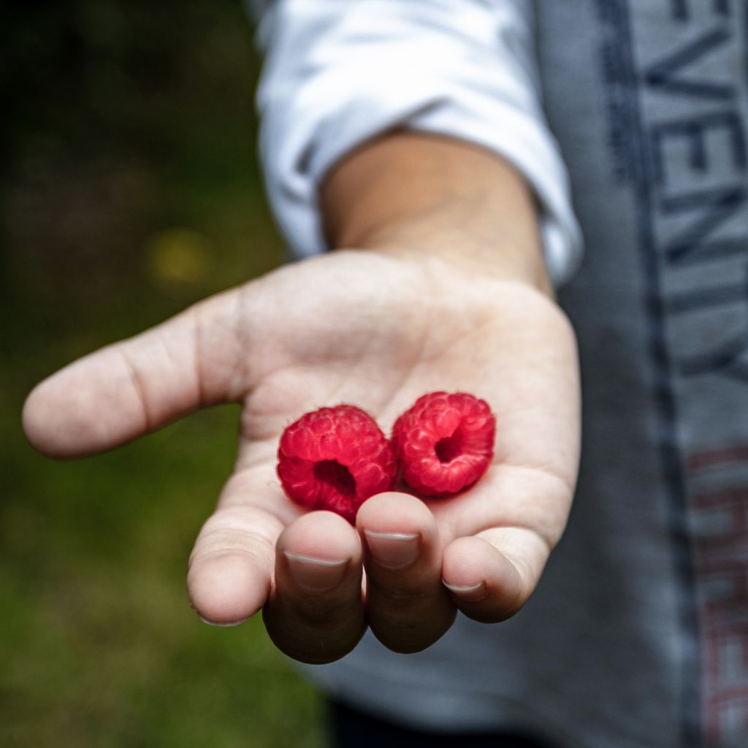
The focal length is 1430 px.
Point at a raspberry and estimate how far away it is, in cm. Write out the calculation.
Pixel: (336, 461)
Endpoints: (279, 462), (394, 458)
Size in pixels = √((394 - 279)² + (462 - 458)²) = 115 px
Real size ≈ 2.0 cm
Distance = focal length · real size / size in pixels = 1430 · 2.0 / 115 = 24.9 cm
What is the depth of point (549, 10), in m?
0.291
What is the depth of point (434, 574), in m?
0.212
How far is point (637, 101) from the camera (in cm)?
28.0
